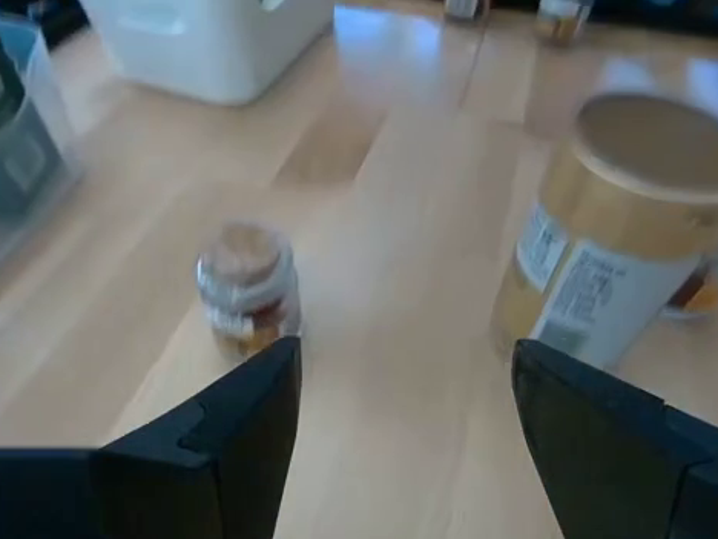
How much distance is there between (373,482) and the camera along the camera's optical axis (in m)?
0.192

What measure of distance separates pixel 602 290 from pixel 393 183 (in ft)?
0.533

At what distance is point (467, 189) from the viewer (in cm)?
30.4

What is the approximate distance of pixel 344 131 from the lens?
34.1 centimetres

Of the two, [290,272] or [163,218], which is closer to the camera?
[290,272]

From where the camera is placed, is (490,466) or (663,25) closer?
(490,466)

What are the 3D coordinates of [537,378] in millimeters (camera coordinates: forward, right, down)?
(93, 33, 20)

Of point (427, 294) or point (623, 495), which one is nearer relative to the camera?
point (623, 495)

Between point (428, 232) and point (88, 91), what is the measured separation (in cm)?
28.2

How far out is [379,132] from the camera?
0.341 metres

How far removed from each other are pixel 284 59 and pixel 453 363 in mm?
271

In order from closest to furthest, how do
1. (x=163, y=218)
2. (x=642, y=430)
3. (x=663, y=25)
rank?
(x=642, y=430) < (x=163, y=218) < (x=663, y=25)

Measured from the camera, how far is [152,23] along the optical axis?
1.054ft

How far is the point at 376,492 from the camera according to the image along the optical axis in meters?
0.190

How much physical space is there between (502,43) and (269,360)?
417 millimetres

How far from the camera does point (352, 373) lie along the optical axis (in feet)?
0.730

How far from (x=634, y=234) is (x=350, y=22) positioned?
0.375 metres

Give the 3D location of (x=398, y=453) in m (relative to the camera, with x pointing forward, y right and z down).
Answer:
(0.200, 0.016, 0.074)

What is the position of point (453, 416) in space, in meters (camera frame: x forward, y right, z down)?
(0.210, 0.040, 0.062)

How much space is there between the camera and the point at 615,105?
164 mm

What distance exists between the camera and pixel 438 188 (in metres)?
0.305

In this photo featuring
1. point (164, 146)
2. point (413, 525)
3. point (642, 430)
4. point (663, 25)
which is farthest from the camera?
point (663, 25)

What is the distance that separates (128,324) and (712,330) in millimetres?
282
